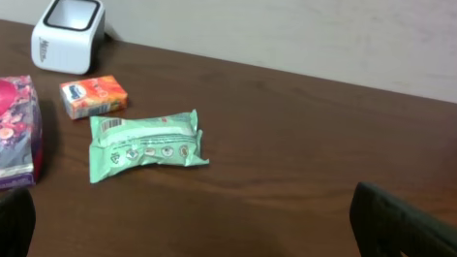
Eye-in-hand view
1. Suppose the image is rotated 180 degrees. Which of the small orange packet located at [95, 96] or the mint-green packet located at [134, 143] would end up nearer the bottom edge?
the small orange packet
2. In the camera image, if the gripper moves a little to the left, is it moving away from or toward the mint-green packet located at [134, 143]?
toward
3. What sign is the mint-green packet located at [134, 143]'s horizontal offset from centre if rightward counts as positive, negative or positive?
negative
